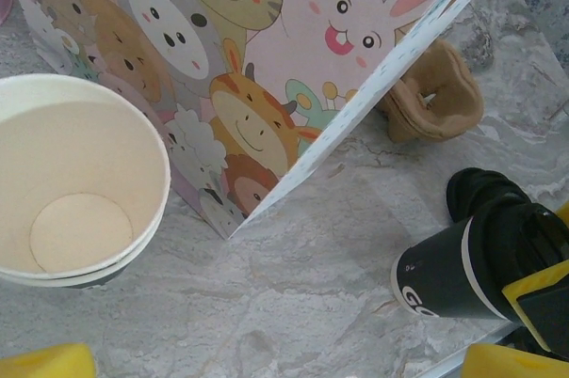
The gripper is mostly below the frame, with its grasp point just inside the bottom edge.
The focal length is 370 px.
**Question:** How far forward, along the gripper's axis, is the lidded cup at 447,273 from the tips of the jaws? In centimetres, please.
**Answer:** 15.7 cm

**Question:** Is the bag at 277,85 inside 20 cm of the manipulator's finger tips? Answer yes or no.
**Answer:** yes

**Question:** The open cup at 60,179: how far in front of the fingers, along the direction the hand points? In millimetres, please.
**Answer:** 142 mm

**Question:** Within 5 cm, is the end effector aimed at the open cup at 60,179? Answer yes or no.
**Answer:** no

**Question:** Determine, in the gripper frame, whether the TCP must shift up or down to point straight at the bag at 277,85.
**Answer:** up

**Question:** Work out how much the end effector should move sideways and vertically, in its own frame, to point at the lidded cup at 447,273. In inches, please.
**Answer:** right by 4.8 in, then down by 2.9 in

